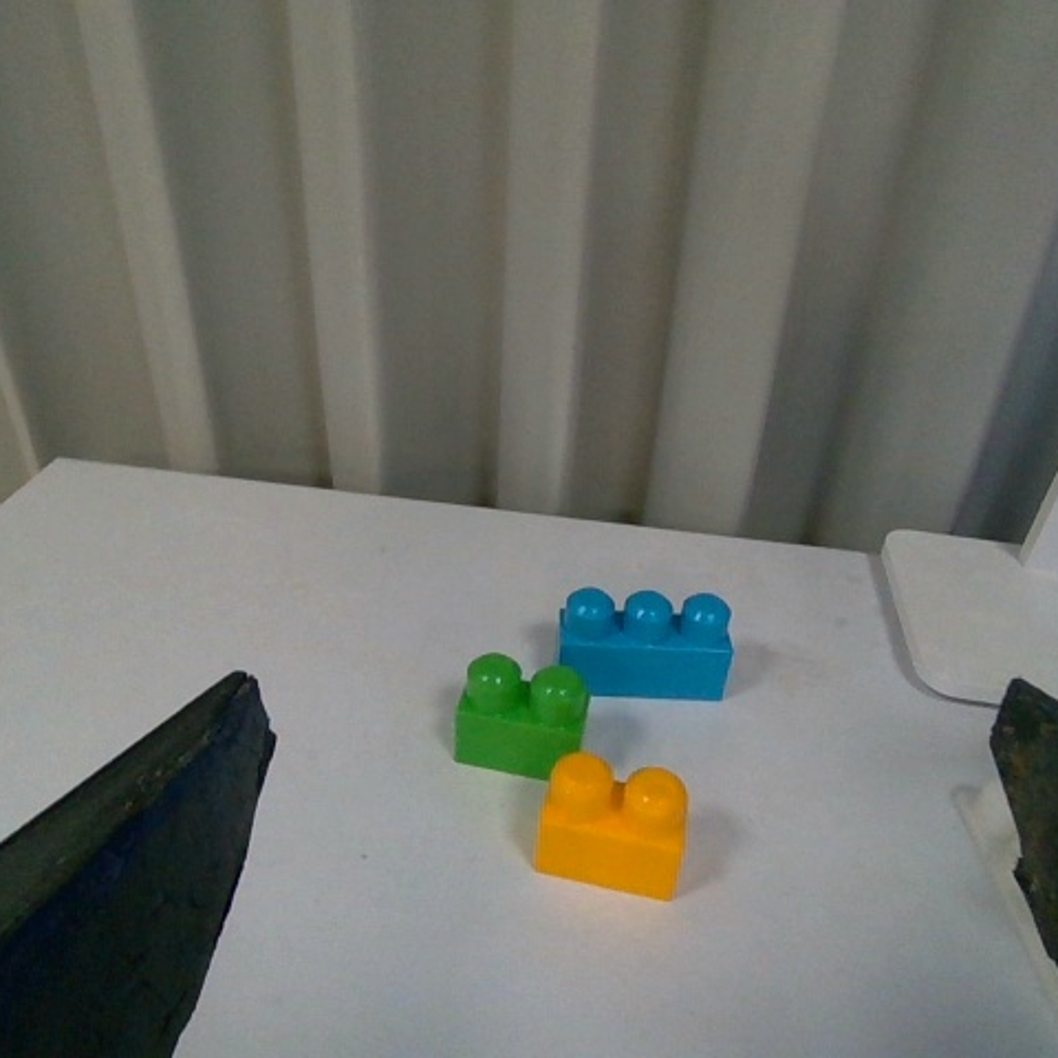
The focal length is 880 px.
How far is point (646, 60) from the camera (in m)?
0.556
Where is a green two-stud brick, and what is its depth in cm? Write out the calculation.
Pixel: (519, 726)
Endpoints: (460, 704), (583, 728)
Apparent span = sqrt((583 - 460)^2 + (728 - 704)^2) = 125 px
Actual span ≈ 6.3 cm
Depth = focal length * actual span / apparent span = 880 * 6.3 / 125 = 44.4 cm
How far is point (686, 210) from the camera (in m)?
0.600
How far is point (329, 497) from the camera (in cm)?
68.7
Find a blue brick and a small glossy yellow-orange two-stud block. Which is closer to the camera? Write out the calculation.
Blue brick: pixel (635, 651), depth ≈ 48.9 cm
Small glossy yellow-orange two-stud block: pixel (616, 836), depth ≈ 38.3 cm
Depths: 38.3 < 48.9
Closer to the camera: small glossy yellow-orange two-stud block
